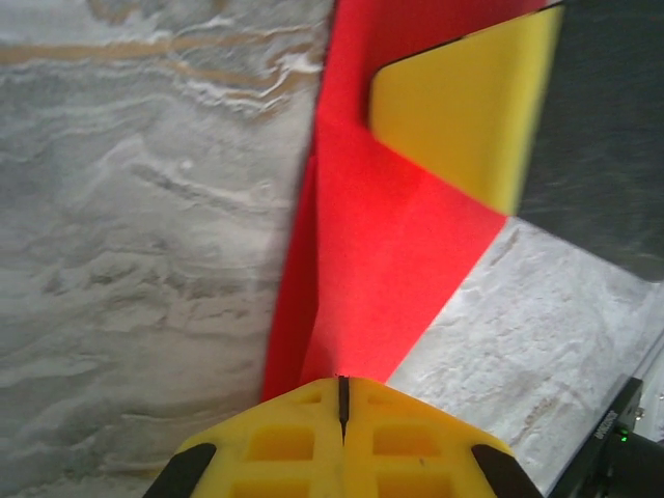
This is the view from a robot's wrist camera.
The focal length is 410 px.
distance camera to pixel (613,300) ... 0.298 m.
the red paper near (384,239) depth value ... 0.108 m.
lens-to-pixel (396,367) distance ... 0.129 m.
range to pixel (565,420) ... 0.277 m.
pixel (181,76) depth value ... 0.069 m.
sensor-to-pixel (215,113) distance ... 0.074 m.
